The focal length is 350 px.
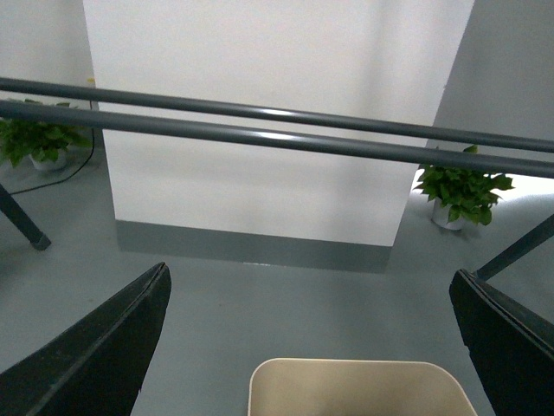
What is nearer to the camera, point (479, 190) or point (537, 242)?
point (537, 242)

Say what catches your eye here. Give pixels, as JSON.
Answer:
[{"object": "hamper", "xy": [360, 390]}]

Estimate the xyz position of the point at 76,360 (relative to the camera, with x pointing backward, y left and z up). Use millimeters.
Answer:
(-62, 36, -27)

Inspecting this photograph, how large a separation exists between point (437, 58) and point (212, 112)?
1.809 ft

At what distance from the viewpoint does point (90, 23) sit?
30.30 inches

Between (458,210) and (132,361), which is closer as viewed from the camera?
(132,361)

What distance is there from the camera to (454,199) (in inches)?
56.73

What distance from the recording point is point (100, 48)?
0.797 metres

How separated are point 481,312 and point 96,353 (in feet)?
0.287

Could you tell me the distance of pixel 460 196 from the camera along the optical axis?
4.708 feet

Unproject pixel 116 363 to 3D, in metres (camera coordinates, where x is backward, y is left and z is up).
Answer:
(-0.072, 0.034, -0.032)

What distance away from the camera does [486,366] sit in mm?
85

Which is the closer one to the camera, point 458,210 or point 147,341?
point 147,341

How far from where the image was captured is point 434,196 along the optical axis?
1.485m

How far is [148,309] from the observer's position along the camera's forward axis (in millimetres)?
84

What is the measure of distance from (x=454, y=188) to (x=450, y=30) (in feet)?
2.676

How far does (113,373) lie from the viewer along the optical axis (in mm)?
72
